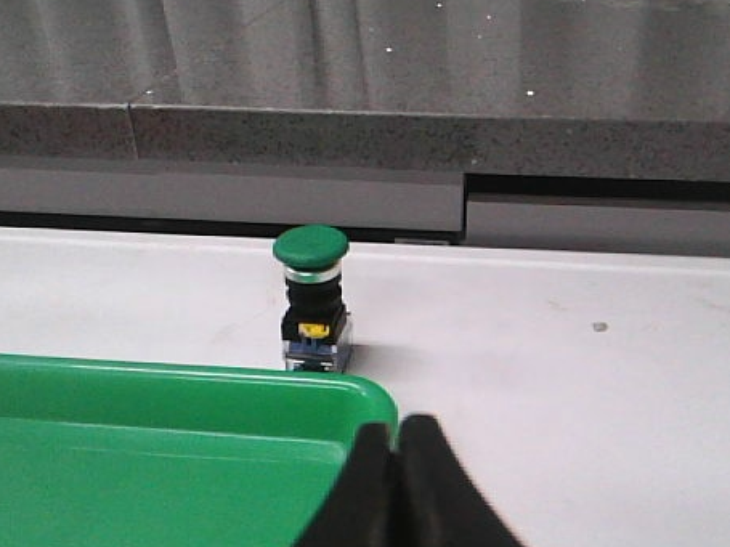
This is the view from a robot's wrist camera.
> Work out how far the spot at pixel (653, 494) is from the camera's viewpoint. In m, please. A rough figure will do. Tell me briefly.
I'd say 0.34 m.
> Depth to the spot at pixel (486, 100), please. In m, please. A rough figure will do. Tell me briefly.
Roughly 0.52 m.
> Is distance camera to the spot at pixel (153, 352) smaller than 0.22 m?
No.
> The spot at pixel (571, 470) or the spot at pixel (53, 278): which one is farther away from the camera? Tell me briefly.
It would be the spot at pixel (53, 278).
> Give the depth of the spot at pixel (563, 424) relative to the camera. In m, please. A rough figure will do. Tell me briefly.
That's 0.39 m.
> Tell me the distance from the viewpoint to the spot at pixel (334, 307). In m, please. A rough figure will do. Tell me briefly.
Around 0.40 m.
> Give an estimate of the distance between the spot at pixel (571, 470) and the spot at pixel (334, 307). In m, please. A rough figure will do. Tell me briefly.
Best guess: 0.14 m.
